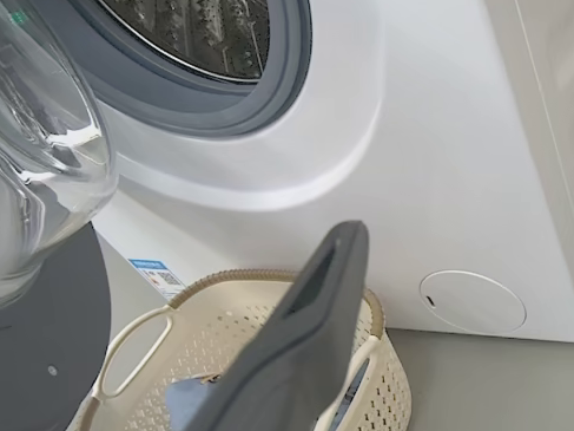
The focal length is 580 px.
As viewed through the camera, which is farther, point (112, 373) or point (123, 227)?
point (123, 227)

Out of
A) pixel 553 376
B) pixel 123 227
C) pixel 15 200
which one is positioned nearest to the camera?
pixel 15 200

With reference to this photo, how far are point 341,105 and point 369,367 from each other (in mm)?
204

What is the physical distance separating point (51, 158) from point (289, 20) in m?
0.166

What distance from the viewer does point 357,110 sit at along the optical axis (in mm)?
433

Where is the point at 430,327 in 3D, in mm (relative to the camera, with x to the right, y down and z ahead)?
(143, 114, 593)

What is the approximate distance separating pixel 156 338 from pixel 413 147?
1.199ft

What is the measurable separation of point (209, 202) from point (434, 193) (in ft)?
0.820

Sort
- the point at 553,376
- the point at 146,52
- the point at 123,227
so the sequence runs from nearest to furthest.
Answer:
the point at 553,376 < the point at 146,52 < the point at 123,227

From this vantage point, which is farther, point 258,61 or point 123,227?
point 123,227

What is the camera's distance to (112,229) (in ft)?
2.488

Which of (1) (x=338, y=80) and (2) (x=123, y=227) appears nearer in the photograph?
(1) (x=338, y=80)

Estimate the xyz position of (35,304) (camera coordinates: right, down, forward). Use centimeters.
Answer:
(-15.7, 5.5, 44.8)

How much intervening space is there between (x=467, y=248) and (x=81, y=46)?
0.381 metres

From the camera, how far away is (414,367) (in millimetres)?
605

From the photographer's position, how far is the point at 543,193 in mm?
382

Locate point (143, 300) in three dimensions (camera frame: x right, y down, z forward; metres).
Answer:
(-0.193, 0.115, 0.935)

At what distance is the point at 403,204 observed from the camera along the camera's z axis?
0.469m

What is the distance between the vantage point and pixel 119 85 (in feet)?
1.871

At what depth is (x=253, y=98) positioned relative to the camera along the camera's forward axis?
48.6cm

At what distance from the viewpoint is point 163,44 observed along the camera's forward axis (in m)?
0.603

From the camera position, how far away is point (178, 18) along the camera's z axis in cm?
59.7

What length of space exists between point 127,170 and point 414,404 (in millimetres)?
363
